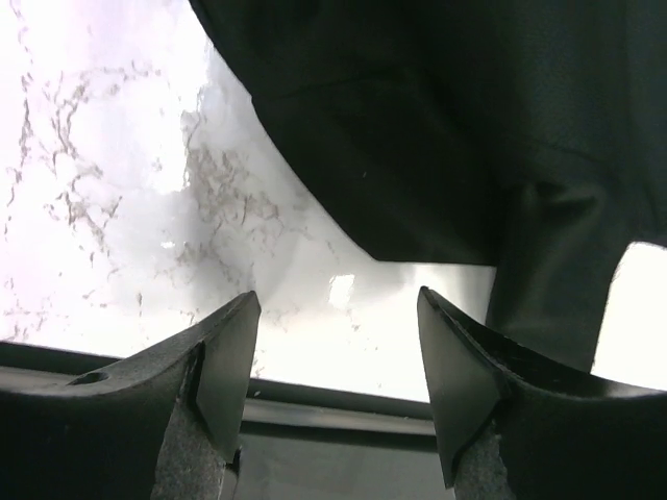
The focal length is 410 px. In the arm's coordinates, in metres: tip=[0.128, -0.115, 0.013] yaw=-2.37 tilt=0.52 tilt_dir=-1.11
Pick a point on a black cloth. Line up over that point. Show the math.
Black cloth: at (473, 130)
Spot straight below the gripper: (331, 292)
Gap right in the image ≈ 0.046 m
Gap up in the image ≈ 0.060 m
Image right, in the arm's axes = (cos(yaw), sin(yaw)) = (cos(-2.37), sin(-2.37)) = (-0.717, -0.697)
Image up, in the arm's axes = (-sin(yaw), cos(yaw)) = (0.697, -0.717)
Move = gap right · image right + gap up · image up = 0.046 · (-0.717, -0.697) + 0.060 · (0.697, -0.717) = (0.009, -0.075) m
Goal = tip + move = (0.128, -0.115) + (0.009, -0.075) = (0.137, -0.190) m
Length of the move = √(0.009² + (-0.075)²) = 0.076 m
Lined up before moving (within 0.02 m)? 0.076 ≥ 0.02, so no
